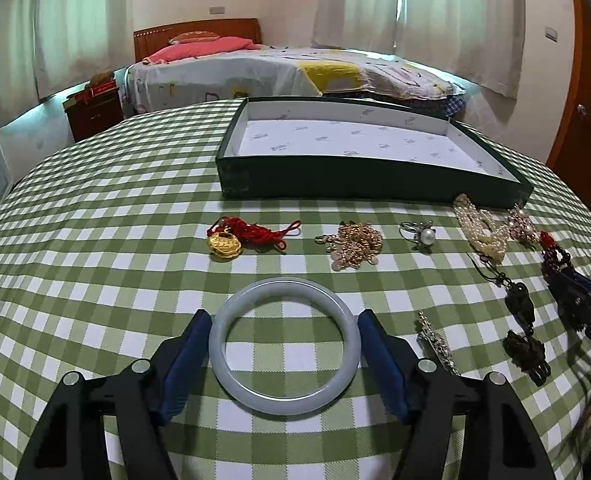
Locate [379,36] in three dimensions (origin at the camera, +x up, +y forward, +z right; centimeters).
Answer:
(146.6, 136.1, 61.7)

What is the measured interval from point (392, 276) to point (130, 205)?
0.697 feet

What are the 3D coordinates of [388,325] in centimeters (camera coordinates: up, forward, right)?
(-4.4, 12.3, 4.9)

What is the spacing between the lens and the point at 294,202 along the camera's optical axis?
0.20 metres

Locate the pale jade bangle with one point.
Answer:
[284,342]

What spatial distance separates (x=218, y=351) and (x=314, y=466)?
6.6 cm

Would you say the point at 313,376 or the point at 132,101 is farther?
the point at 132,101

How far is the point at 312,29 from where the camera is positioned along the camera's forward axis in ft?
5.82

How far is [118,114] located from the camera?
58.42 inches

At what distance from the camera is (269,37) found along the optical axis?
214.7 cm

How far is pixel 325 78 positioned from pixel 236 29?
7.878 feet

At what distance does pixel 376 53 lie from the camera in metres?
1.49

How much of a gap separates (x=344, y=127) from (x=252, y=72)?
440mm

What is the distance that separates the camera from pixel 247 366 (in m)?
0.11

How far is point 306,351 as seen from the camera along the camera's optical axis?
113 millimetres

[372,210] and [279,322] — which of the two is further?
[372,210]

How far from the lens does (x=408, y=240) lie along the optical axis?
171 mm

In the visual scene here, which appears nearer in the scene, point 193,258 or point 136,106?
point 193,258
